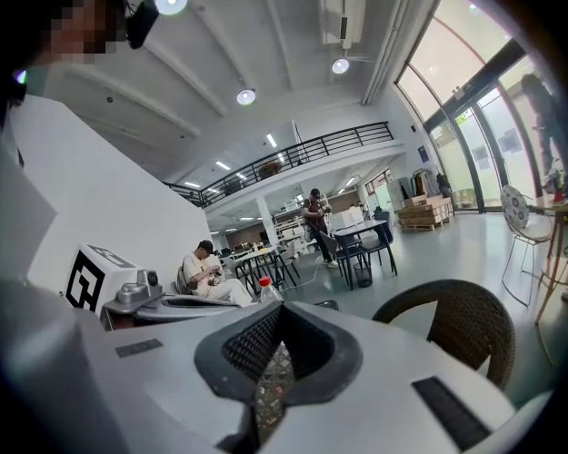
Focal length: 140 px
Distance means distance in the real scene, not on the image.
The straight-line distance between point (202,160) and point (387,307) is 21.6 feet.
Of point (377,123) and point (387,307), the one with the larger depth is point (377,123).
The distance between the lens and point (347,223) is 6.2 feet.
In camera coordinates, point (202,160) has a depth of 15.9 feet.
Comparing point (284,224) with point (303,285), the nearer to the camera is point (303,285).
Point (183,161) lies at roughly 15.7 feet from the camera.
The Euclidean distance from point (183,161) to point (347,223) measures 21.6 feet.
